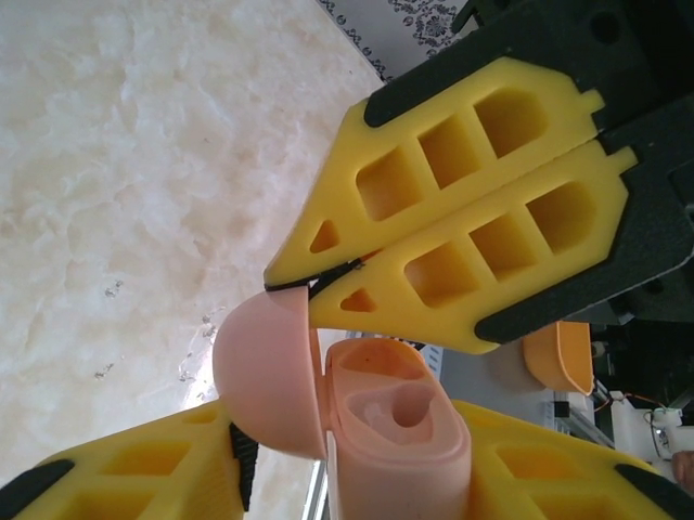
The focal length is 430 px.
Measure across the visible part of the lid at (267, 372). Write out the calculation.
Real size ~ 2.6 cm
Endpoints: (256, 294), (280, 451)
Apparent size = sqrt((280 - 256)**2 + (451 - 294)**2) = 159 px
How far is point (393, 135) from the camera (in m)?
0.075
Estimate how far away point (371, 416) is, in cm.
7.0
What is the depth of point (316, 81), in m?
0.487
